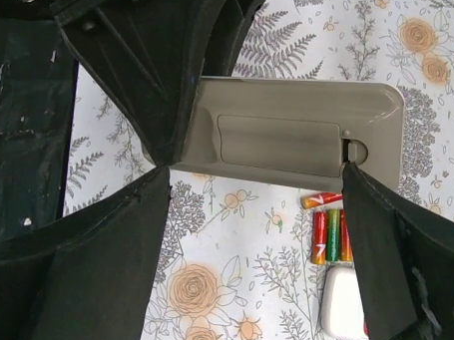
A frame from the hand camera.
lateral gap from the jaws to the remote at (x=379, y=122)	right 2 inches
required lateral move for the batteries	right
